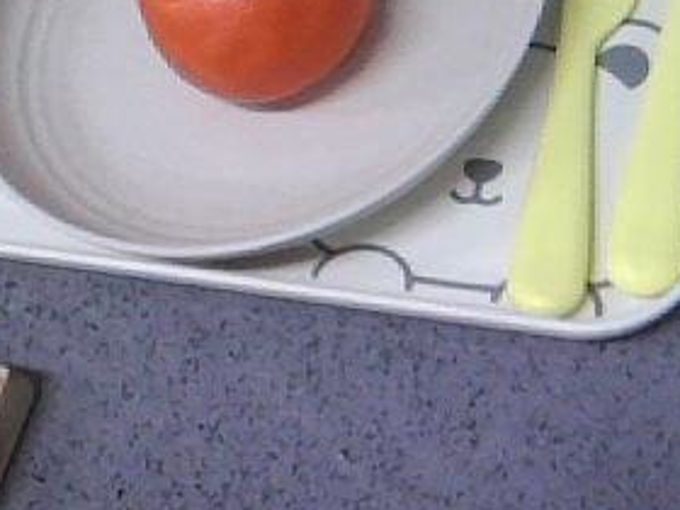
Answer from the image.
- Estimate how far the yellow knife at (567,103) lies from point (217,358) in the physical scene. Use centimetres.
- 13.1 cm
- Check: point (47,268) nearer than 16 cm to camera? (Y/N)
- N
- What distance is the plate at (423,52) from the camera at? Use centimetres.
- 38.8 cm
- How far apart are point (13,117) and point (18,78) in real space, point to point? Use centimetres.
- 1.9 cm
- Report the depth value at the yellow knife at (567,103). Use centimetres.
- 36.2 cm
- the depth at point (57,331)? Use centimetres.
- 37.9 cm
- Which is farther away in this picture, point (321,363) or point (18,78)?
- point (18,78)
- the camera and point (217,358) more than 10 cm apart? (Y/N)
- Y
